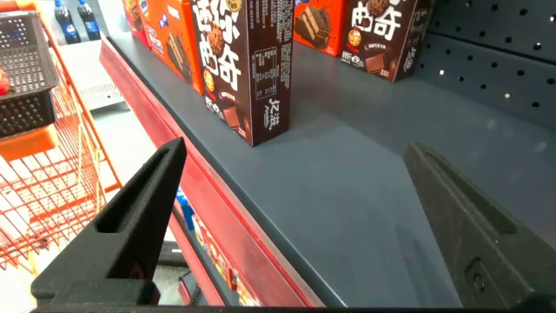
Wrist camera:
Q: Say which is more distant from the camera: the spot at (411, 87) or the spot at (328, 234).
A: The spot at (411, 87).
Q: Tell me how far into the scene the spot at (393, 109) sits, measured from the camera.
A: 0.340 metres.
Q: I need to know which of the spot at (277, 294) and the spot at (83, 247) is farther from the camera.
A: The spot at (277, 294).
